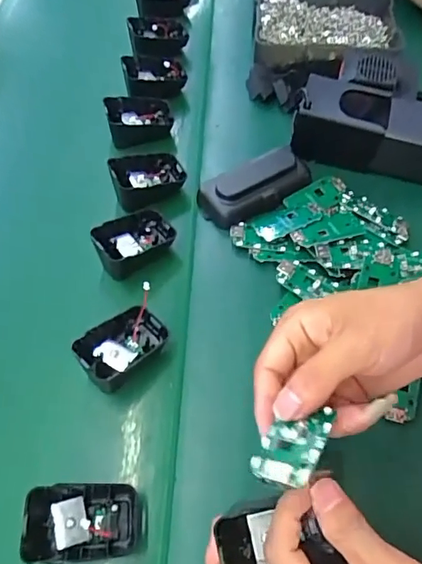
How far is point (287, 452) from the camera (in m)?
0.252
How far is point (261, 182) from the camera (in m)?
0.435
